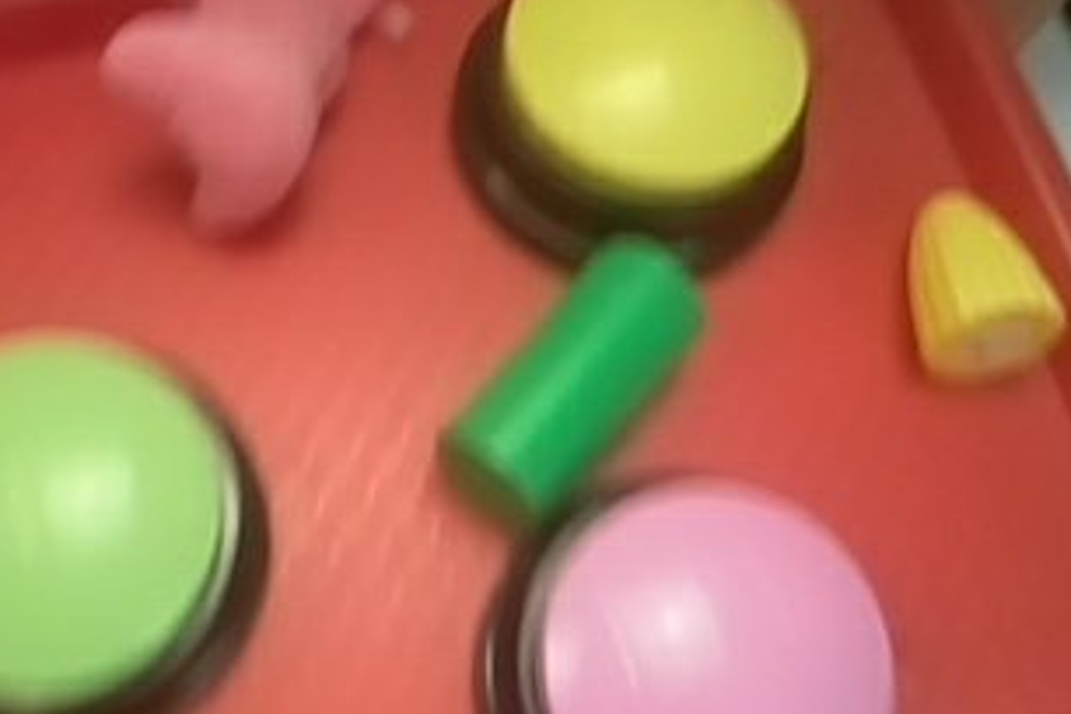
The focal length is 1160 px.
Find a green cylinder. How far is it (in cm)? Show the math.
Position in the image: (624, 323)
Edges: (477, 501), (678, 259)
Span in pixels = sqrt((678 - 477)^2 + (501 - 259)^2) = 315 px
Actual span: about 6.8 cm
Distance = focal length * actual span / span in pixels = 1160 * 6.8 / 315 = 25.0 cm
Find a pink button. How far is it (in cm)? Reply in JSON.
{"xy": [712, 680], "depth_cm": 22.8}
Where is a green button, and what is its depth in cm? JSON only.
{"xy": [50, 488], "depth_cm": 22.9}
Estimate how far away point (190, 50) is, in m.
0.24
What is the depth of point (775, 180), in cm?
26.5
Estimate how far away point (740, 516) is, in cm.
23.7
